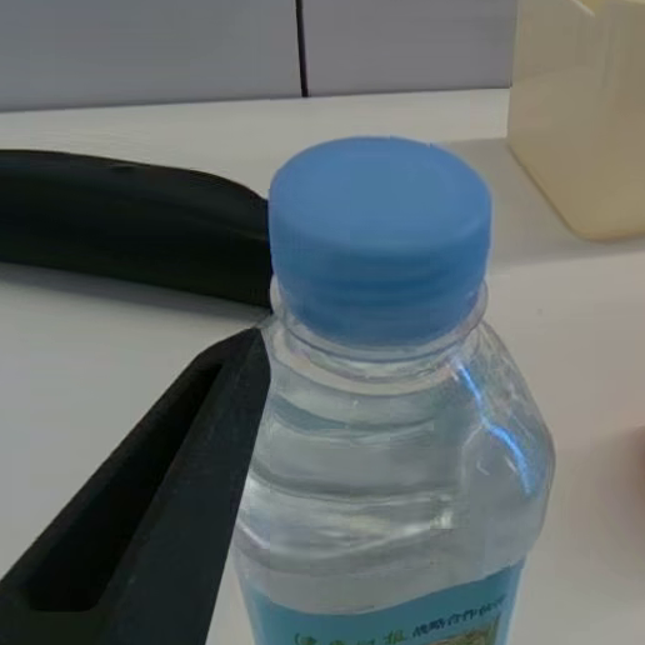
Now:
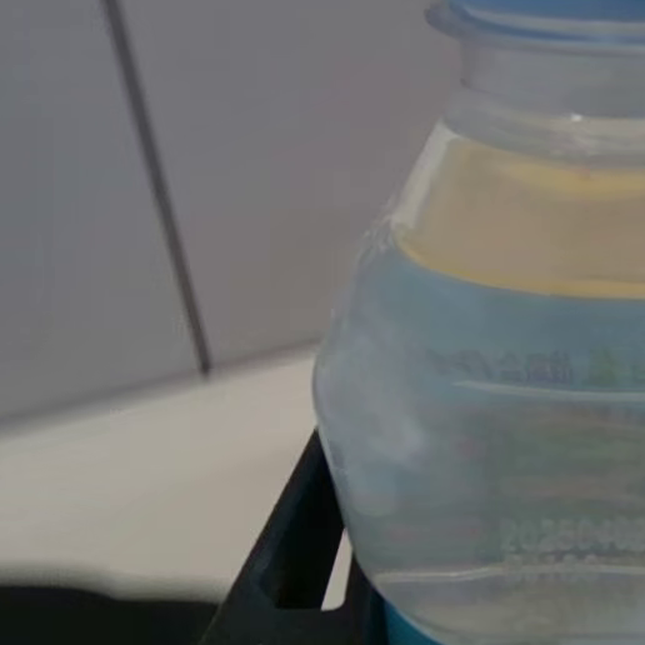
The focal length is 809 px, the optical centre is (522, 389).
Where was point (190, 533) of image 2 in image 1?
hidden
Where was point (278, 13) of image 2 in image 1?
out of view
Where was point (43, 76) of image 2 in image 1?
out of view
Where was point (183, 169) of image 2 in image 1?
out of view
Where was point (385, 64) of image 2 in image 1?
out of view
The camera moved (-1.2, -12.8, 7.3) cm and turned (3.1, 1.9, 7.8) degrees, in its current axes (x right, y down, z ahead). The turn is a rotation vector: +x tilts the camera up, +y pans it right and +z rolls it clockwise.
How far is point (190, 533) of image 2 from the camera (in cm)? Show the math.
Same point in image 1: hidden, so can't triangulate
Estimated depth ≈ 35.1 cm
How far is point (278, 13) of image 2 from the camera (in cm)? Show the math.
Same point in image 1: out of view, so can't triangulate
Estimated depth ≈ 33.3 cm
